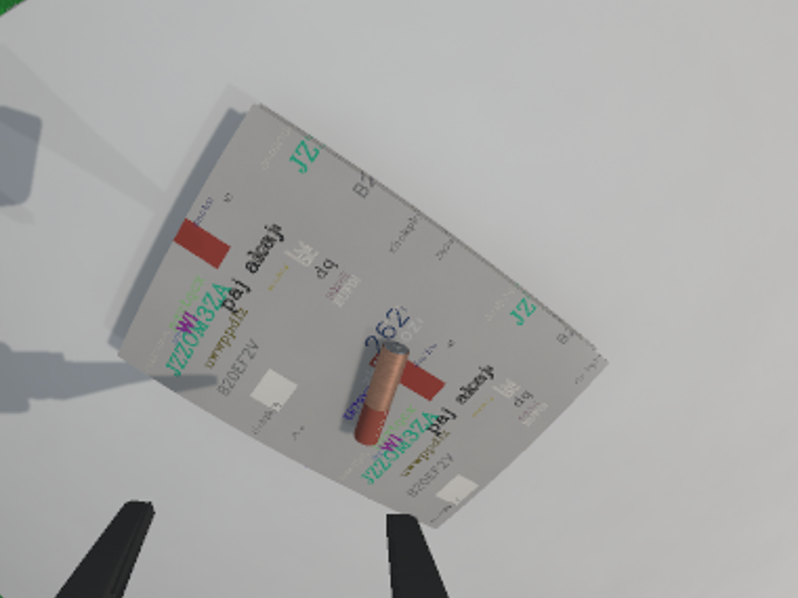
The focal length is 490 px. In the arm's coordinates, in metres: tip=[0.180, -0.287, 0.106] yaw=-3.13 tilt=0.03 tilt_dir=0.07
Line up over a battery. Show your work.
Battery: pixel (381, 391)
Going straight down, the gripper lands at: (300, 360)
Gap right in the picture ≈ 0.031 m
Gap up in the picture ≈ -0.006 m
Picture right, in the arm's axes = (cos(yaw), sin(yaw)) = (cos(-3.13), sin(-3.13)) = (-1.000, -0.012)
Picture up, in the arm's axes = (-sin(yaw), cos(yaw)) = (0.012, -1.000)
Move = gap right × picture right + gap up × picture up = 0.031 × (-1.000, -0.012) + (-0.006) × (0.012, -1.000) = (-0.031, 0.006) m
New position = tip + move = (0.180, -0.287) + (-0.031, 0.006) = (0.149, -0.281) m
Distance to move = √((-0.031)² + 0.006²) = 0.032 m
Lined up before moving (within 0.02 m)? 0.032 ≥ 0.02, so no
